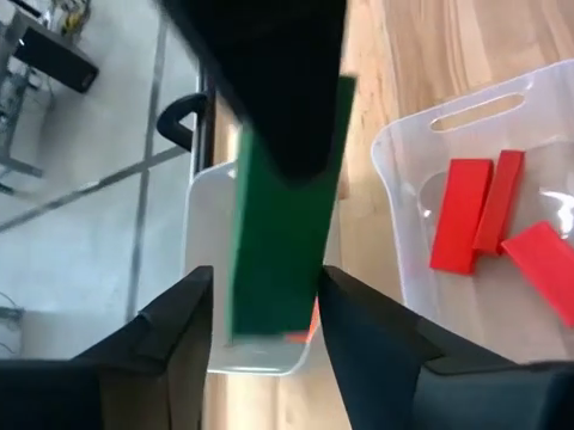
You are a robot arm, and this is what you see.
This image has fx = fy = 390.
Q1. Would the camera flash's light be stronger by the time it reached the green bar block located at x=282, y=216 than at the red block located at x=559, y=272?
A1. yes

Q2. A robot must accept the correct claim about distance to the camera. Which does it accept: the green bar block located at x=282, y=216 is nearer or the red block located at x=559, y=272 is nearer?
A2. the green bar block is nearer

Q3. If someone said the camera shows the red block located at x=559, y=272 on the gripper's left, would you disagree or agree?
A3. disagree

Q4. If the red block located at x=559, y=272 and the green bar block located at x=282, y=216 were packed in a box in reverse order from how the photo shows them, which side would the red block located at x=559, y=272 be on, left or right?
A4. left

